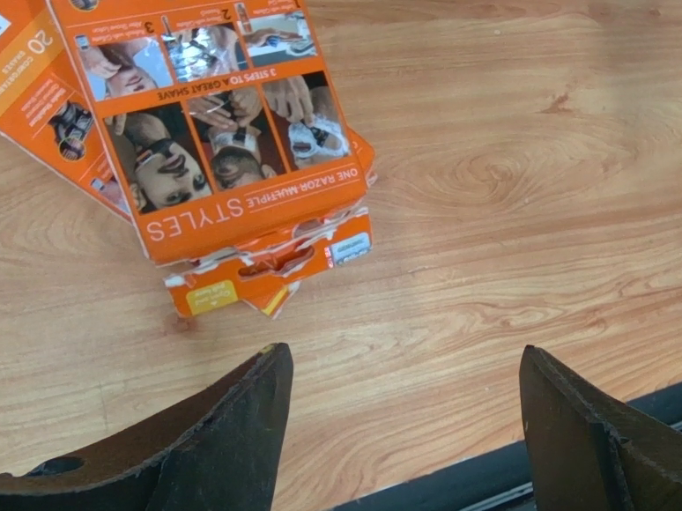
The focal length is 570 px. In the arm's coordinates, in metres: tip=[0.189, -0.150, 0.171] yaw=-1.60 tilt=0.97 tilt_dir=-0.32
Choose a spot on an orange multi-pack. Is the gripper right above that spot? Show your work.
Orange multi-pack: at (187, 36)
Where the gripper would land: (289, 330)
Error right in the image ≈ -0.054 m
Error up in the image ≈ 0.123 m
Image right, in the arm's axes = (cos(yaw), sin(yaw)) = (cos(-1.60), sin(-1.60)) = (-0.029, -1.000)
Image up, in the arm's axes = (-sin(yaw), cos(yaw)) = (1.000, -0.029)
Move = error right * image right + error up * image up = -0.054 * (-0.029, -1.000) + 0.123 * (1.000, -0.029) = (0.125, 0.050) m
Target = tip + move = (0.189, -0.150) + (0.125, 0.050) = (0.314, -0.100) m
Length of the move = sqrt(0.125^2 + 0.050^2) = 0.135 m
Lined up (within 0.02 m)? 0.135 >= 0.02, so no
